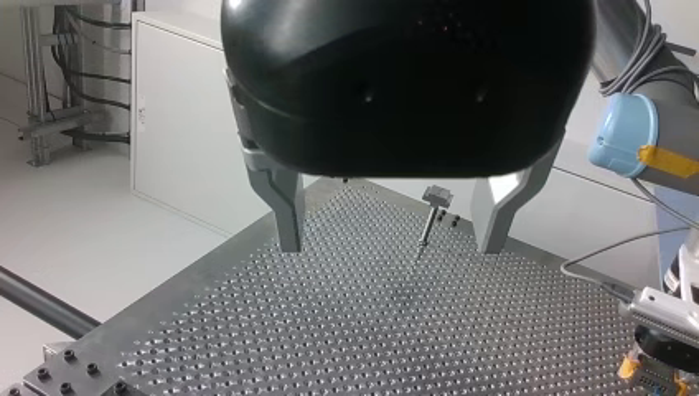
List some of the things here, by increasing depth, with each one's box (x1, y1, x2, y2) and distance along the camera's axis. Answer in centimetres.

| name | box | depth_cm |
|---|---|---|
| white cabinet | [132, 13, 658, 285] | 185.7 |
| metal frame stand | [20, 2, 104, 167] | 207.4 |

